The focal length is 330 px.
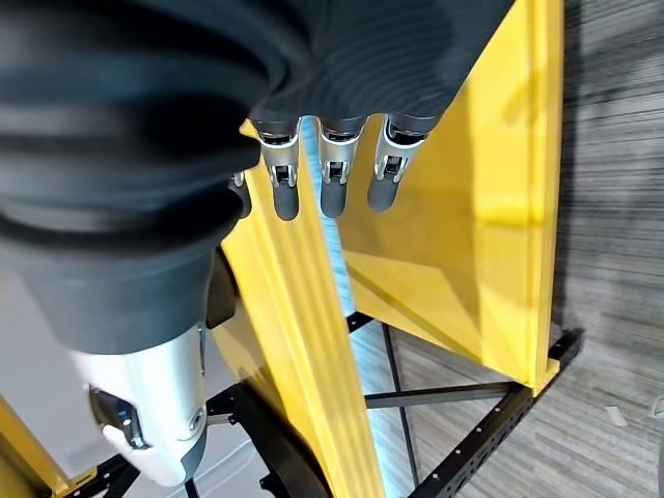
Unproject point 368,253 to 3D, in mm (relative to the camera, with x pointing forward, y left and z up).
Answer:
(746, -119, 29)

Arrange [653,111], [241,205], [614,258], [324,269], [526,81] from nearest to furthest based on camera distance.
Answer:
[241,205], [324,269], [526,81], [653,111], [614,258]

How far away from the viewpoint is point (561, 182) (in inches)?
21.97

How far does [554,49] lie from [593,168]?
0.811ft

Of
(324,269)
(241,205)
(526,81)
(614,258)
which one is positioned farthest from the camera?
(614,258)

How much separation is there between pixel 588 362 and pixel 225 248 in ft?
2.379

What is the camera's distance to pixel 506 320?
52.3cm

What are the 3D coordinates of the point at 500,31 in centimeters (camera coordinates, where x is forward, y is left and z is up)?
(37.4, -21.2, 27.2)

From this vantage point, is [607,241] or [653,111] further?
[607,241]

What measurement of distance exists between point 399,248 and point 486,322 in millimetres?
204

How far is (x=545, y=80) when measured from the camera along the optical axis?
36.6cm

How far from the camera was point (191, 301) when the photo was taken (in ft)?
0.230

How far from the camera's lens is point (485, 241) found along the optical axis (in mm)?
495

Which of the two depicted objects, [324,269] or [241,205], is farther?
[324,269]

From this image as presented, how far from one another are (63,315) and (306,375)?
22.4 centimetres

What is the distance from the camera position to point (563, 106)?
0.520 meters

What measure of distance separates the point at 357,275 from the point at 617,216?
494 millimetres

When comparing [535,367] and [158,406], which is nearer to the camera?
[158,406]

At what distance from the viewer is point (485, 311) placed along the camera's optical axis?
1.800 ft

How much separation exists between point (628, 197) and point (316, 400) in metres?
0.566

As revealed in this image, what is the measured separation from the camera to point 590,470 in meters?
0.713

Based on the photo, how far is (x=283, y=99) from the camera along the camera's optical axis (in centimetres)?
8.4

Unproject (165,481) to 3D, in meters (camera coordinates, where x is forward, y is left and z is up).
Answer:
(0.099, 0.046, -0.066)
